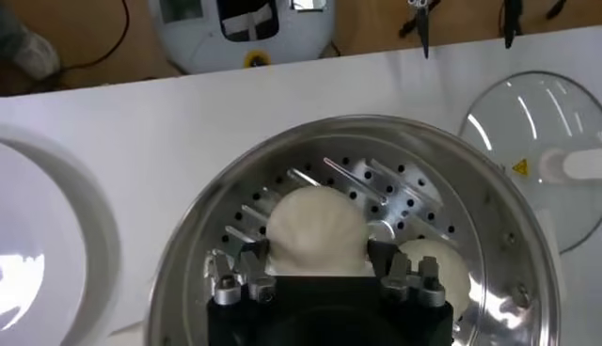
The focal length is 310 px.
How much depth separates the surface at (400, 154) from the surface at (156, 69)?
[A] 385.6 cm
[B] 176.9 cm
[C] 81.2 cm
Answer: [C]
Give the depth of the surface at (49, 265) relative to the camera.
[A] 86.9 cm
[B] 36.9 cm
[C] 56.6 cm
Answer: [B]
What depth would a depth sensor at the camera report for the surface at (218, 326)?
[A] 13.1 cm
[B] 6.8 cm
Answer: [A]
For this image, determine the depth of the surface at (390, 172).
[A] 47.3 cm
[B] 78.3 cm
[C] 28.6 cm
Answer: [C]
For the surface at (486, 34) and the surface at (552, 268), whose distance to the camera is larger?
[A] the surface at (552, 268)
[B] the surface at (486, 34)
Answer: [B]
